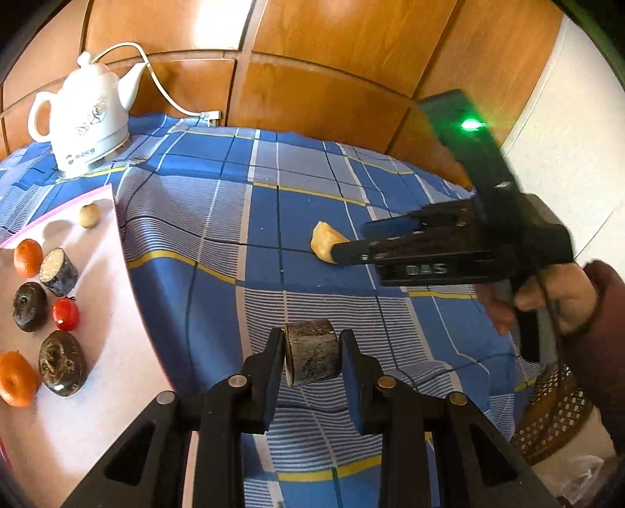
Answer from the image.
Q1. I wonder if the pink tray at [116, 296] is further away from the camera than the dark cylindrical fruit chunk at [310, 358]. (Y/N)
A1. Y

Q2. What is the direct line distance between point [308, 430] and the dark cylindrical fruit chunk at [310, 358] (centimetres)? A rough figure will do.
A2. 5 cm

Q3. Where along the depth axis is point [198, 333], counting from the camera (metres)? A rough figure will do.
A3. 0.14 m

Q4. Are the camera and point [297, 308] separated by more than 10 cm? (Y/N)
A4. Y

